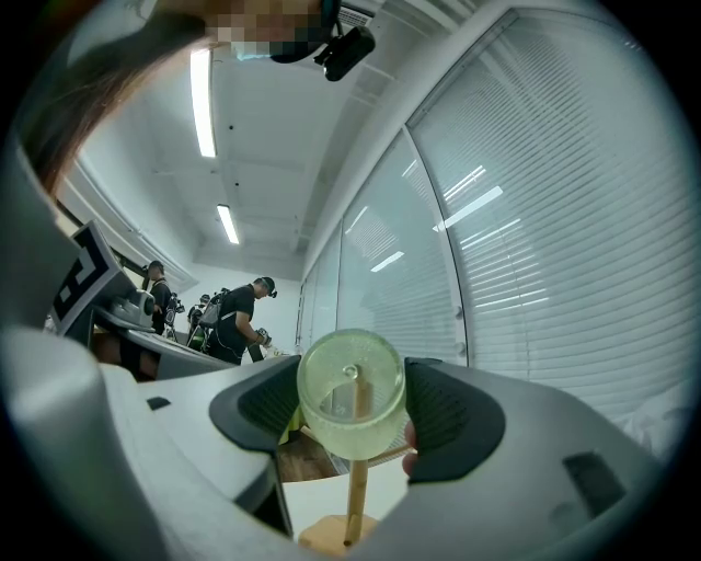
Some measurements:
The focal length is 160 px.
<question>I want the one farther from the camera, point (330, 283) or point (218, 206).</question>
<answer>point (218, 206)</answer>
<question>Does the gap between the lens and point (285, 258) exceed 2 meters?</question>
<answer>yes</answer>
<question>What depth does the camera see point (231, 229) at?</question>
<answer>2.67 meters</answer>
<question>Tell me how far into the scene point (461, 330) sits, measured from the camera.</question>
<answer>0.42 meters</answer>
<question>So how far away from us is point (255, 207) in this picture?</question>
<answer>2.94 meters</answer>
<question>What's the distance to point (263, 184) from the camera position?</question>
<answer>2.45 meters</answer>
